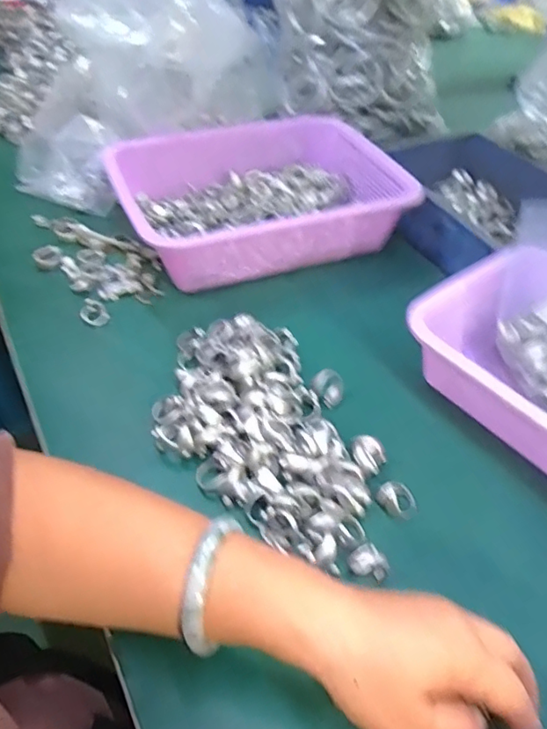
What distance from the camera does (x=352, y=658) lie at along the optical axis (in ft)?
0.84

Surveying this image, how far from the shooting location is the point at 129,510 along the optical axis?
28.7cm

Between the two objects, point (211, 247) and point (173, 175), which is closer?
point (211, 247)

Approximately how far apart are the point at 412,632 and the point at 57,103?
772mm

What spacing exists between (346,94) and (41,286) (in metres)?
0.47

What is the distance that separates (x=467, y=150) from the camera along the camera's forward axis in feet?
2.40

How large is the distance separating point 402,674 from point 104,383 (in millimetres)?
347

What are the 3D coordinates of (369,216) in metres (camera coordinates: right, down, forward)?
(0.099, -0.152, 0.572)

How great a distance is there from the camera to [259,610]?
265mm

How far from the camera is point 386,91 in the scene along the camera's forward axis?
72.0 centimetres

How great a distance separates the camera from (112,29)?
0.61m

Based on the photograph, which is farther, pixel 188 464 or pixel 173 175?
pixel 173 175

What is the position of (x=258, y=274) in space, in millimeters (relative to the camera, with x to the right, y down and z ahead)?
(-16, -95, 584)

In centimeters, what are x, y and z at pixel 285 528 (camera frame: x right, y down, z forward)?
(0.8, 11.4, 38.0)

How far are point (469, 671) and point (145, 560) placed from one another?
0.534 feet

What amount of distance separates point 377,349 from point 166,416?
22.6 centimetres

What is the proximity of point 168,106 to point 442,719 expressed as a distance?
67.8 cm

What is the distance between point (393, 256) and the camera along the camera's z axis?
62.4 centimetres

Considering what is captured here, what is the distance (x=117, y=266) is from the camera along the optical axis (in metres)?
0.58

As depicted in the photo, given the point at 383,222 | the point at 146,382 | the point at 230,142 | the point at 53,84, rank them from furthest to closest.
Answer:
the point at 53,84 > the point at 230,142 > the point at 383,222 > the point at 146,382

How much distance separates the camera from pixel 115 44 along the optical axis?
0.62 meters

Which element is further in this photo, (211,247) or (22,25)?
(22,25)

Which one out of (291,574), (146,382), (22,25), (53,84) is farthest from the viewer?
(22,25)
